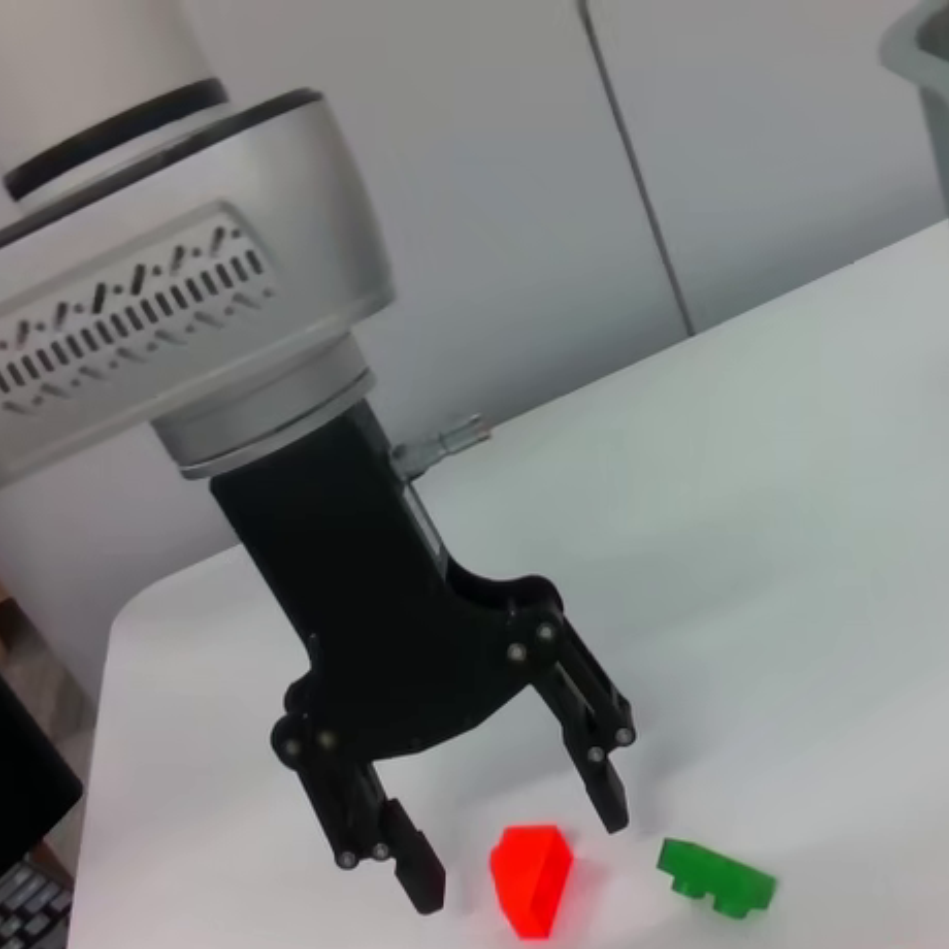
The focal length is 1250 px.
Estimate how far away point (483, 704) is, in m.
0.336
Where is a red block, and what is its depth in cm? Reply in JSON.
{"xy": [533, 877], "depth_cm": 38.3}
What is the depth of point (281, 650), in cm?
56.7
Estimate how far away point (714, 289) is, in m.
0.693
